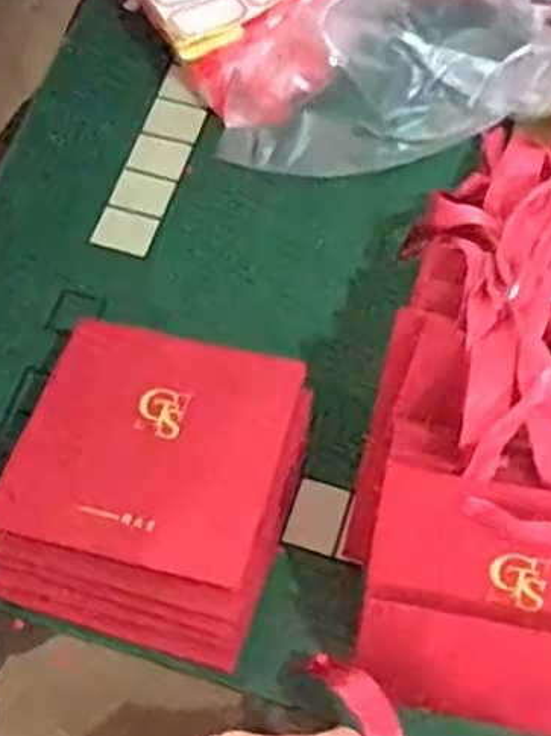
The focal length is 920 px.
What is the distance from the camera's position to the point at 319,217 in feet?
1.98

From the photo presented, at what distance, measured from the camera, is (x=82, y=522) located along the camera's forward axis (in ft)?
1.59

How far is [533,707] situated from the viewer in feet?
1.49

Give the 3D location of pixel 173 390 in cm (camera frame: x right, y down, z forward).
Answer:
(-5.7, 1.3, 51.7)

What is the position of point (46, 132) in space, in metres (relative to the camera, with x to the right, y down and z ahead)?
(-0.155, -0.158, 0.625)

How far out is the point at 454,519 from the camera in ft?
1.38

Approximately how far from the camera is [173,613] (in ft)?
1.56

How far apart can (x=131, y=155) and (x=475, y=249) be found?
0.836 feet

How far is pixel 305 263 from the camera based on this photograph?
1.943ft

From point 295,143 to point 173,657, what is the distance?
13.33 inches

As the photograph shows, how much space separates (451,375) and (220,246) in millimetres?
213

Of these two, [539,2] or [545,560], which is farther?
[539,2]

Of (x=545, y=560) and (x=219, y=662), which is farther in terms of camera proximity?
(x=219, y=662)

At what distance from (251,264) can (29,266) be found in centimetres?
14.1

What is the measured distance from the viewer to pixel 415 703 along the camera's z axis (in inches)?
18.54

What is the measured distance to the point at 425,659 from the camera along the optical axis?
1.530 feet

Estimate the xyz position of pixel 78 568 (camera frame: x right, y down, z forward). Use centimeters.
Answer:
(-10.4, 10.6, 48.1)

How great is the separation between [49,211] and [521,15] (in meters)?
0.34

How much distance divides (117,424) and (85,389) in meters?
0.03

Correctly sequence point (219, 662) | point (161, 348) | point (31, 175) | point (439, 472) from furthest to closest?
point (31, 175), point (161, 348), point (219, 662), point (439, 472)

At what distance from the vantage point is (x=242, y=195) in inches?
23.98

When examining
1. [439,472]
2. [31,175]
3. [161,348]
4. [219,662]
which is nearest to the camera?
[439,472]
